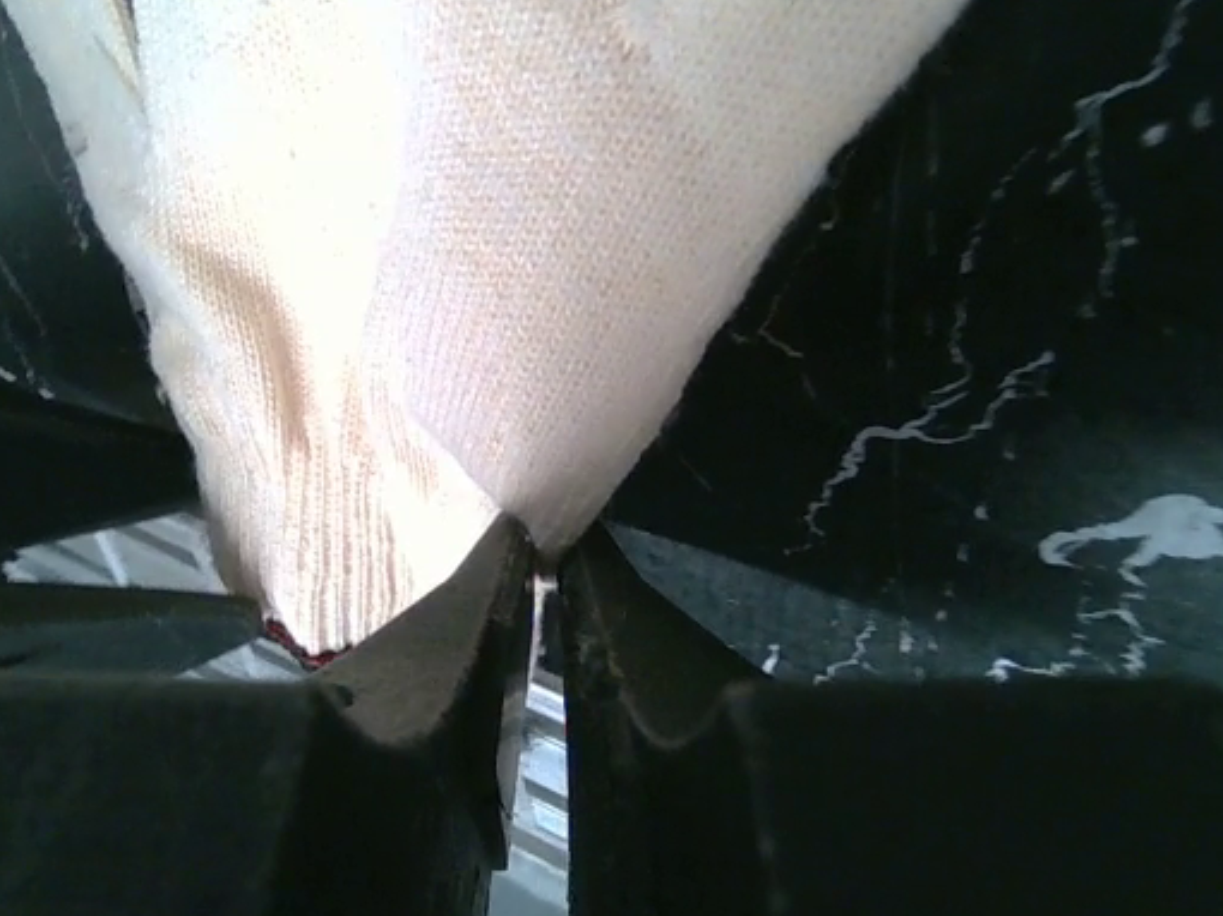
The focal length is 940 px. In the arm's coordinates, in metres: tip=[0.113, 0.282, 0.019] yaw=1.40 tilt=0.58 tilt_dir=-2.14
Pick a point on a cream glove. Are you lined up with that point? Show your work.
Cream glove: pixel (485, 137)
Spot straight below the gripper: (576, 494)
Offset right in the image ~ -0.008 m
Offset up in the image ~ 0.063 m
Image right, in the arm's axes = (cos(yaw), sin(yaw)) = (cos(1.40), sin(1.40)) = (0.170, 0.985)
Image up, in the arm's axes = (-sin(yaw), cos(yaw)) = (-0.985, 0.170)
Move = offset right * image right + offset up * image up = -0.008 * (0.170, 0.985) + 0.063 * (-0.985, 0.170) = (-0.063, 0.003) m
New position = tip + move = (0.113, 0.282) + (-0.063, 0.003) = (0.050, 0.285) m
Distance to move = sqrt((-0.063)**2 + 0.003**2) = 0.063 m
Lined up (within 0.02 m)? 0.063 >= 0.02, so no
